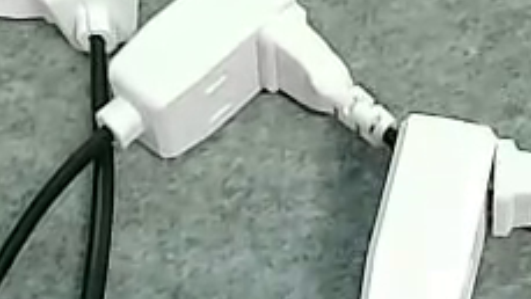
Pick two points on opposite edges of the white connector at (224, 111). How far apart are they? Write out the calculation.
Actual span ≈ 4.7 cm
Opposite edges: (168, 156), (318, 36)
Span in the image = sqrt((318 - 168)^2 + (156 - 36)^2) = 192 px
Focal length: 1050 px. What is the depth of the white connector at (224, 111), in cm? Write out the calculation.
Distance from the camera = focal length * actual span / span in the image = 1050 * 4.7 / 192 = 25.7 cm
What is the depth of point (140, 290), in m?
0.243
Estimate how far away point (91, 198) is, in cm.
24.9
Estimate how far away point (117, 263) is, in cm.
24.7
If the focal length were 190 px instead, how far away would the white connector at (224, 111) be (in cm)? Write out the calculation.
Distance from the camera = focal length * actual span / span in the image = 190 * 4.7 / 192 = 4.7 cm
